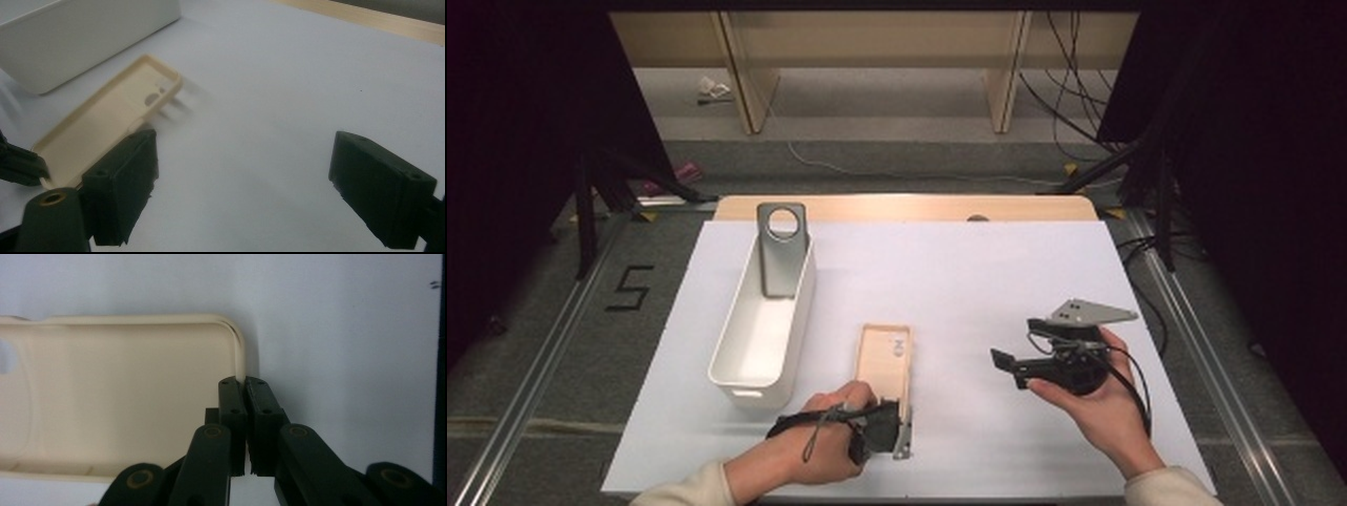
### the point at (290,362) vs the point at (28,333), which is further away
point at (28,333)

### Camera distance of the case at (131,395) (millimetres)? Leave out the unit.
138

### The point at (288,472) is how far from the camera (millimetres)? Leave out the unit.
68

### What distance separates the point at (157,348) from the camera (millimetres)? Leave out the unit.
126

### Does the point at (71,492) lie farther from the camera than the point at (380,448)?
yes

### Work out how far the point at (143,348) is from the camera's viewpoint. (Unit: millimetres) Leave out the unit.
128

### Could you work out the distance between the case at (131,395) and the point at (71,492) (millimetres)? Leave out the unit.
99

